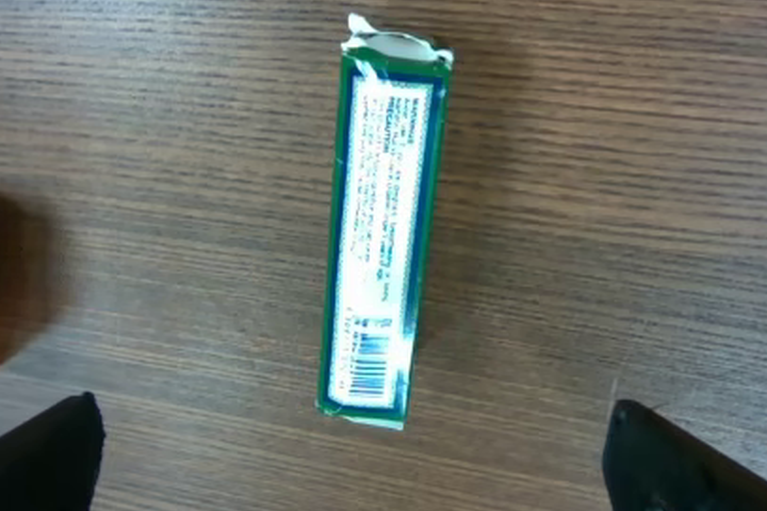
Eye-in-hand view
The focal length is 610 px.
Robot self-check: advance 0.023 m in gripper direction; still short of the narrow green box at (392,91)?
Yes.
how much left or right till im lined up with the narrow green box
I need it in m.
right: 0.008
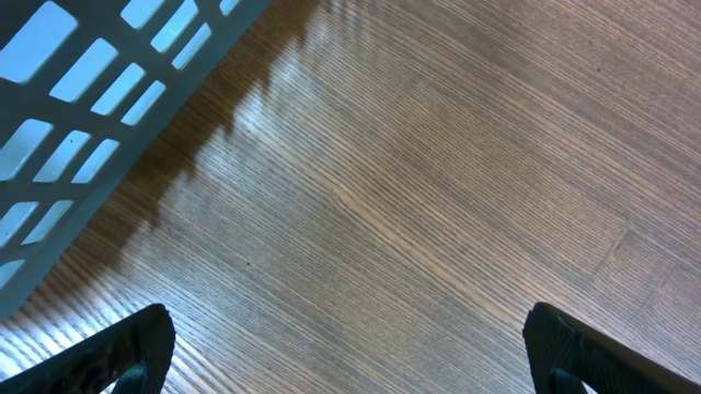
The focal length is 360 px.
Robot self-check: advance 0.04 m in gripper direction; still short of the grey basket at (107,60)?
Yes.
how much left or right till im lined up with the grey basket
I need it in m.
left: 0.095
